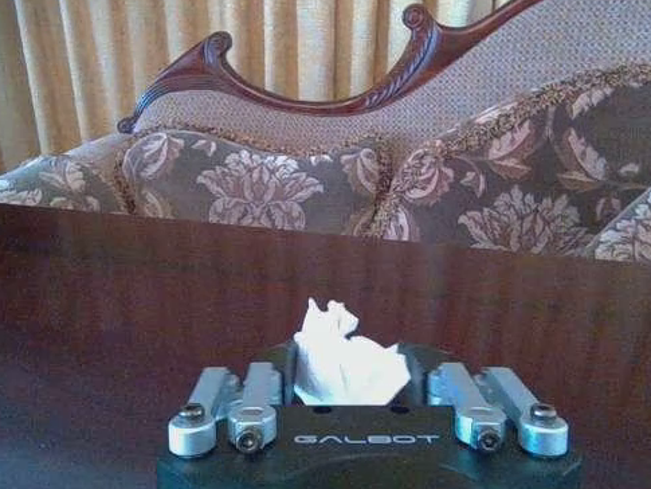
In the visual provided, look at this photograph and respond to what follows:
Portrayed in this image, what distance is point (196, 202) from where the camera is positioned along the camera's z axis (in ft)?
4.36

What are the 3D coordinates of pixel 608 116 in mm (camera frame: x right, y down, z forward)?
(601, -272, 1104)

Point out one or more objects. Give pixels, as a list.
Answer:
- white paper scrap (345, 358)

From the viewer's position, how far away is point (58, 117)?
2.24m

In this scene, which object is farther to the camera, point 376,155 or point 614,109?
point 376,155

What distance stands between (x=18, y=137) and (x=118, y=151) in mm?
1177

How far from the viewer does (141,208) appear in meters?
1.33

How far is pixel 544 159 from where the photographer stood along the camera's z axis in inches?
45.43

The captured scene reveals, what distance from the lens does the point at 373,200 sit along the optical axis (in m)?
1.32

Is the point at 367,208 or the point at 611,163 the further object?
the point at 367,208

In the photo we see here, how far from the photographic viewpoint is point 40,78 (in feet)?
7.11

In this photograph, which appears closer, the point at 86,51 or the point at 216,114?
the point at 216,114

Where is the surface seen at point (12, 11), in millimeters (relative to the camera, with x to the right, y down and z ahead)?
(-1270, -947, 2089)

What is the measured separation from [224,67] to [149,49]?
74.8 cm

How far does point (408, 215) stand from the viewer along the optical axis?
1236mm

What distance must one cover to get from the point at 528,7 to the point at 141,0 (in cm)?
145.1

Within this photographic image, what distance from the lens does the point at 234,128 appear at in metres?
1.49

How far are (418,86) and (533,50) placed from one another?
0.30 metres
